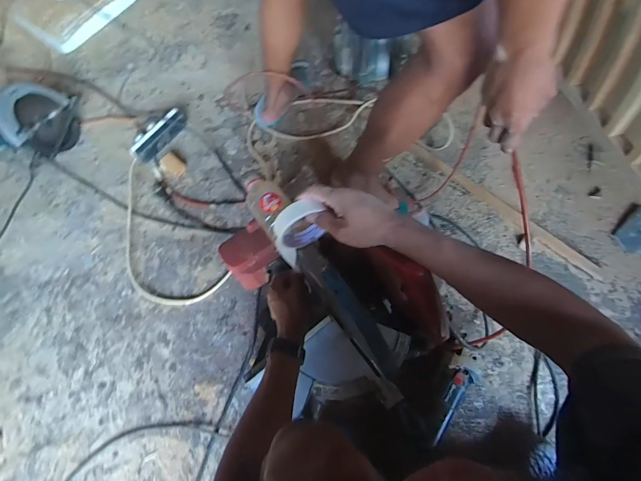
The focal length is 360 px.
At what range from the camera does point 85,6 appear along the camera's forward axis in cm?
125.3

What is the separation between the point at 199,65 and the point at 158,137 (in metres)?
0.334

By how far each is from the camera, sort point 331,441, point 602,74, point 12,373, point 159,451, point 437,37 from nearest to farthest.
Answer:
1. point 331,441
2. point 437,37
3. point 602,74
4. point 159,451
5. point 12,373

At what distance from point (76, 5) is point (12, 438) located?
1.355m

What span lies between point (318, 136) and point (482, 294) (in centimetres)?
72.3

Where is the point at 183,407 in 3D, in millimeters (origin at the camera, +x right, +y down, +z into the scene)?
(-302, 368, 782)

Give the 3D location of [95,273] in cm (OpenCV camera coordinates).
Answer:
(-59.0, 8.7, 93.0)

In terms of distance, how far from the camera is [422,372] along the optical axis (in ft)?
2.431

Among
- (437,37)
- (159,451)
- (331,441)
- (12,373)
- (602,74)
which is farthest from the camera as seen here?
(12,373)

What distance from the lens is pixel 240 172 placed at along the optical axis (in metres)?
1.031

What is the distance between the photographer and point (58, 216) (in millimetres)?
996

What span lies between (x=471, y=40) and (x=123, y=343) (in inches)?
36.30

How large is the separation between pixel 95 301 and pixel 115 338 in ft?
0.392

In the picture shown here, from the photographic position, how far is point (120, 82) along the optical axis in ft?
3.872

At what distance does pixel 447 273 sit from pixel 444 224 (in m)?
0.507

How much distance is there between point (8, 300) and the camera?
0.908 m

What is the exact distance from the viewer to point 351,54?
1057 millimetres

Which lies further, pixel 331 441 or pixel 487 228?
pixel 487 228

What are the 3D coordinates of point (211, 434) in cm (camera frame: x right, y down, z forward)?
(-23.2, 41.3, 75.6)

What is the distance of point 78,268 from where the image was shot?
93.5 cm

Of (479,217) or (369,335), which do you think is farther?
(479,217)

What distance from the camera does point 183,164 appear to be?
104.0 centimetres

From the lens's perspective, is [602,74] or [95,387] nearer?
[602,74]
